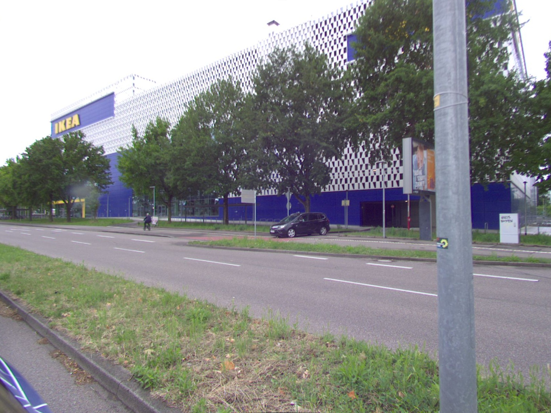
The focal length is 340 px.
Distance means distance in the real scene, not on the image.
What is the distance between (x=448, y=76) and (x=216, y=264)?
963 cm

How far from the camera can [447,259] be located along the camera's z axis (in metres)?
11.7

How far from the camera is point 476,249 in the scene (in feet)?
48.0

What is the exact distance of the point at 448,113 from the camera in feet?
6.17

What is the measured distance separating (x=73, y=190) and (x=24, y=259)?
52.5 meters

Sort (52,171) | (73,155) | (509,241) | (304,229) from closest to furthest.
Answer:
(509,241), (304,229), (52,171), (73,155)

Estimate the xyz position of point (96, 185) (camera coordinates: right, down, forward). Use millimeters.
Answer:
(-32528, -3707, 63247)

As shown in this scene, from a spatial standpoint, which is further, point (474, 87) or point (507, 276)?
point (507, 276)

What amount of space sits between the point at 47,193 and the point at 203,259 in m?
63.0

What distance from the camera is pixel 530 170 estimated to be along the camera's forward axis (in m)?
20.6

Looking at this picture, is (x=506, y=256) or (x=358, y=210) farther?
(x=358, y=210)

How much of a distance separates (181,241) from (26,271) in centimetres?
1466

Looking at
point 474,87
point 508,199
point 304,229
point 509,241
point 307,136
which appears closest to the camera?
point 474,87

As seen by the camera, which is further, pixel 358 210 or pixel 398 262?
pixel 358 210

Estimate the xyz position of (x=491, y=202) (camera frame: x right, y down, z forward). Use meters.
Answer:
(21.55, -0.37, 33.75)

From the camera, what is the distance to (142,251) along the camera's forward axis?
15.2 m

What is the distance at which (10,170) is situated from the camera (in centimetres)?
7170

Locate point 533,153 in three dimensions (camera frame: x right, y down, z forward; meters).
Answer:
(15.67, -3.11, 20.40)

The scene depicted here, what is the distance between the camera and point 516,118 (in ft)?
62.7

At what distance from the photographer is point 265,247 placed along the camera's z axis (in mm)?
15082

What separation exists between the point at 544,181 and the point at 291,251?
17.3 meters

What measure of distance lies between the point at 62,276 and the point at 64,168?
58585 millimetres

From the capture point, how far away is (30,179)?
61.0 metres
